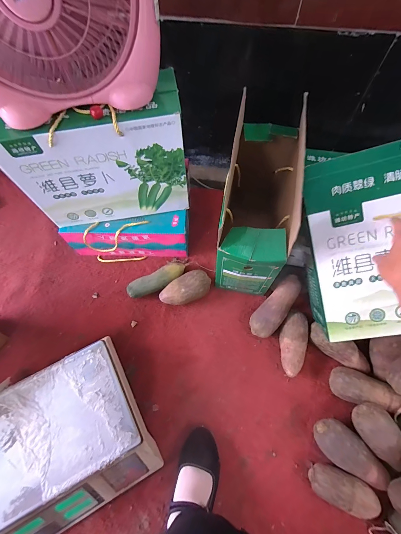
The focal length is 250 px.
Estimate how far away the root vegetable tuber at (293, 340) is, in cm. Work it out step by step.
Opposite edges: (293, 311), (293, 377)
Real span ≈ 16.8 cm
Span in the image = 377 - 311 = 66 px
Depth = focal length * real span / span in the image = 250 * 16.8 / 66 = 63.6 cm
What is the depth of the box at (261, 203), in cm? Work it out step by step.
Opposite edges: (246, 87), (217, 286)
Real span ≈ 51.4 cm
Span in the image = sqrt((246 - 217)^2 + (286 - 87)^2) = 201 px
Depth = focal length * real span / span in the image = 250 * 51.4 / 201 = 63.9 cm
